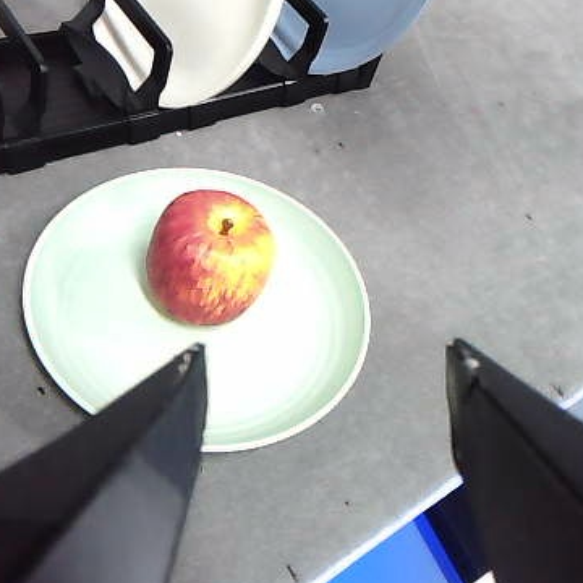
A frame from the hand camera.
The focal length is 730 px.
**Question:** Estimate how much forward motion is left before the fingertips come level with the plate rack at pixel <42, 96>.
A: 717 mm B: 159 mm C: 1523 mm D: 337 mm
**Answer:** D

**Question:** In which direction and by how much should the end effector translate sideways to align with the plate rack at pixel <42, 96>?
A: left: 176 mm B: right: 176 mm
**Answer:** A

